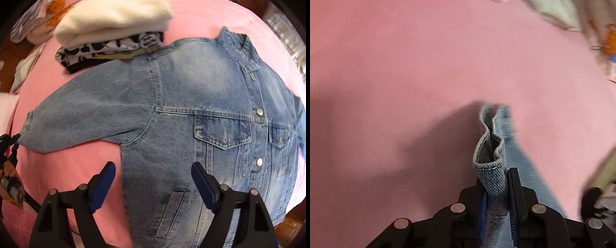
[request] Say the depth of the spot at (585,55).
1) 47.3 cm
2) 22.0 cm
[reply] 1)
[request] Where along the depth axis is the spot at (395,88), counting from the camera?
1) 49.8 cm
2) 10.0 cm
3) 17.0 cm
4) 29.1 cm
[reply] 3)
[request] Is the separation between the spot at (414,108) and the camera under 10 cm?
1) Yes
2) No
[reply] 2)
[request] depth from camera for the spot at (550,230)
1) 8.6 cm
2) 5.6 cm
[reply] 2)
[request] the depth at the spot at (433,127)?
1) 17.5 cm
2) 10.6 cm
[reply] 1)
